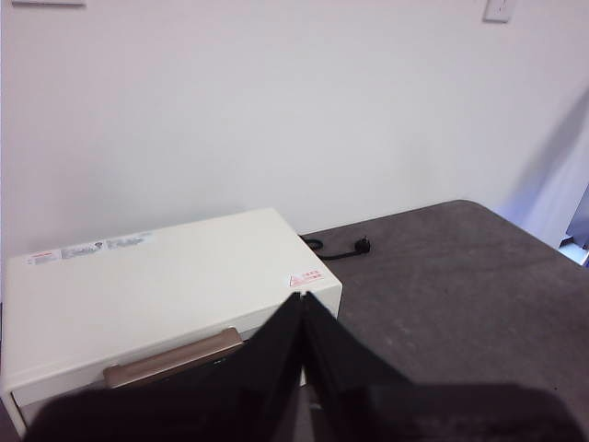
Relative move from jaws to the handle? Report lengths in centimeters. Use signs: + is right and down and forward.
-13.1, 20.6, 24.1
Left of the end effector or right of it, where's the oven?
left
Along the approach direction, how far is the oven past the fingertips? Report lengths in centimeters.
30.0
